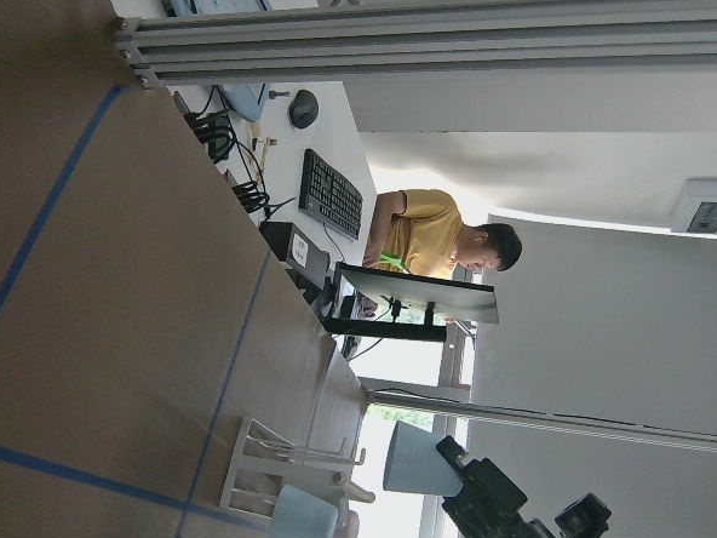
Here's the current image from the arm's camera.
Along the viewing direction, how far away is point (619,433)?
54.0 inches
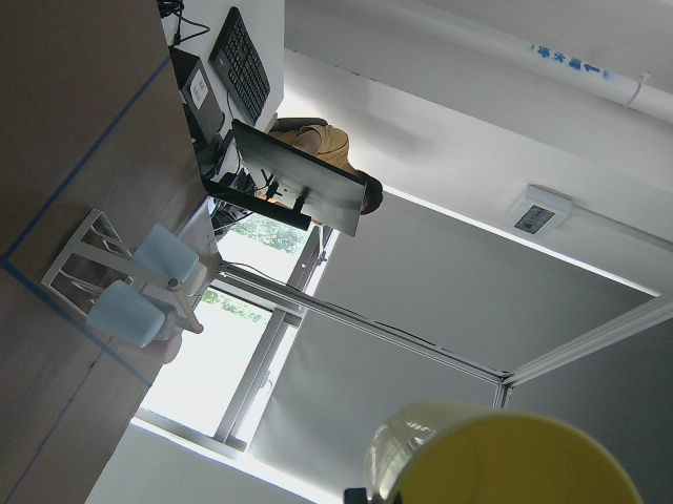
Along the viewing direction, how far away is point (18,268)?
24.5 inches
